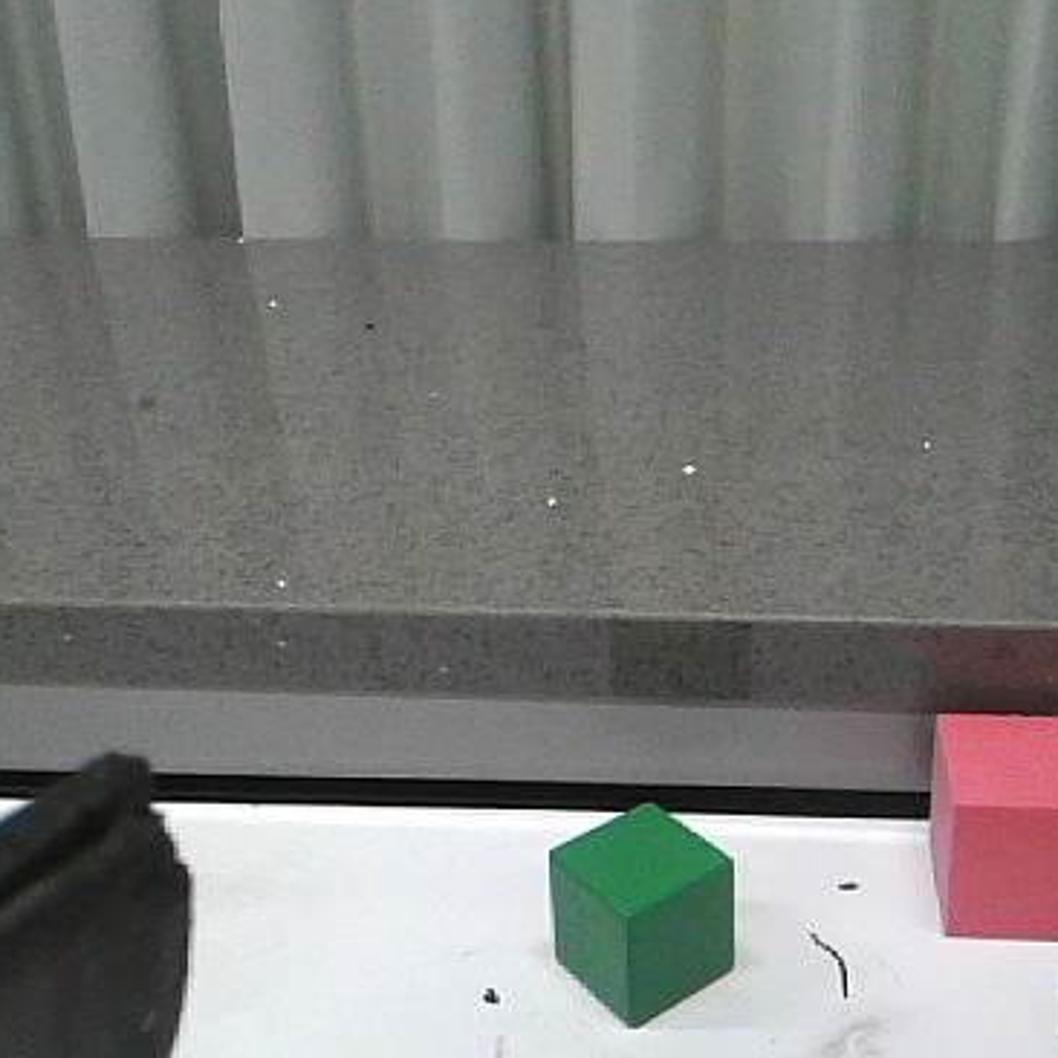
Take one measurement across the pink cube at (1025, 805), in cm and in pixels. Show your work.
Physical size ≈ 8.1 cm
Endpoints: (1021, 938), (1028, 718)
Size in pixels = √((1028 - 1021)² + (938 - 718)²) = 220 px
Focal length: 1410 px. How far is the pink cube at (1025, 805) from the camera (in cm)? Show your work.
Depth = focal length × physical size / size in pixels = 1410 × 8.1 / 220 = 51.9 cm
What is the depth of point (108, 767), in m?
0.095
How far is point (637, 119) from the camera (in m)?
1.103
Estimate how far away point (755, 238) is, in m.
1.177
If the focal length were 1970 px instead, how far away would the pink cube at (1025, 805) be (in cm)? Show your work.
Depth = focal length × physical size / size in pixels = 1970 × 8.1 / 220 = 72.5 cm
